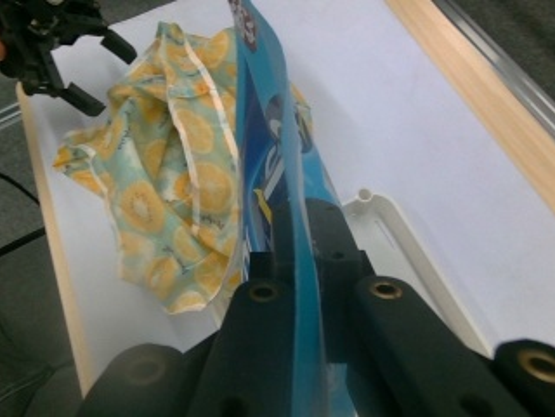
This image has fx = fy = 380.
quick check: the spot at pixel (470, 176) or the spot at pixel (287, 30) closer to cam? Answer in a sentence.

Comparing the spot at pixel (470, 176) with the spot at pixel (287, 30), the nearer to the camera is the spot at pixel (470, 176).

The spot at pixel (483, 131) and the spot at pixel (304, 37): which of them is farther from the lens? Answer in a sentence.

Of the two, the spot at pixel (483, 131) and the spot at pixel (304, 37), the farther is the spot at pixel (304, 37).

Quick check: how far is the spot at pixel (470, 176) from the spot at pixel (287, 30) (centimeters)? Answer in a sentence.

The direct distance between the spot at pixel (470, 176) and the spot at pixel (287, 30) works out to 30.3 cm.

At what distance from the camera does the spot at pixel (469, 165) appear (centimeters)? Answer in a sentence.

From the lens, the spot at pixel (469, 165) is about 42.2 cm away.

